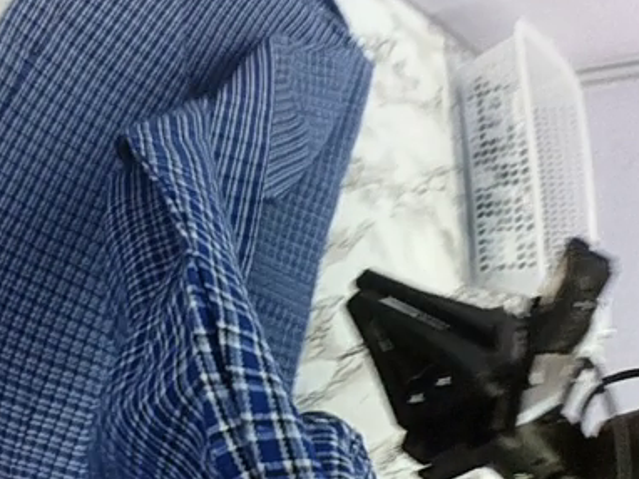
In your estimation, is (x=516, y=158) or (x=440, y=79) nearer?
(x=516, y=158)

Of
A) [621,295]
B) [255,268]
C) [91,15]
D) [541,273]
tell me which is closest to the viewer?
[91,15]

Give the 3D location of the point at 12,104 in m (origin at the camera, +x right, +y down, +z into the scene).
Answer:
(-0.167, -0.078, 0.274)

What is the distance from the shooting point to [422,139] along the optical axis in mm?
610

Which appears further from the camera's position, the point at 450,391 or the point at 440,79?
the point at 440,79

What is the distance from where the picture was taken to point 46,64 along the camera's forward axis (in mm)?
289

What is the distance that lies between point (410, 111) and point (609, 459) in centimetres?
42.8

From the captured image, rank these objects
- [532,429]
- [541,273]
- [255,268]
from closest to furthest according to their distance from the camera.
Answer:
1. [532,429]
2. [255,268]
3. [541,273]

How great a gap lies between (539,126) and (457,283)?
13.21 inches

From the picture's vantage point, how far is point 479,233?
65.6 cm

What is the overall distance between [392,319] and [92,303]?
16.5 cm

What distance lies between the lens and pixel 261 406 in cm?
10.4

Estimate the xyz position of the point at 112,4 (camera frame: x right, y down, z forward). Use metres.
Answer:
(-0.125, -0.147, 0.312)

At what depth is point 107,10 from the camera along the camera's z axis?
0.31 m

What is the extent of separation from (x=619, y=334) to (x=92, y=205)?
728 mm

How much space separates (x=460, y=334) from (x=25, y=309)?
23.2 cm

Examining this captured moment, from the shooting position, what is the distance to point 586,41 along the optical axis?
0.71 m

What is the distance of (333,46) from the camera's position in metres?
0.46

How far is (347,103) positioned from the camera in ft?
1.54

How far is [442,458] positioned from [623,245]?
619 millimetres

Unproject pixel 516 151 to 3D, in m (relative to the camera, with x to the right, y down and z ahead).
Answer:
(0.220, -0.102, 0.607)

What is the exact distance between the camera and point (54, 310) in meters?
0.28
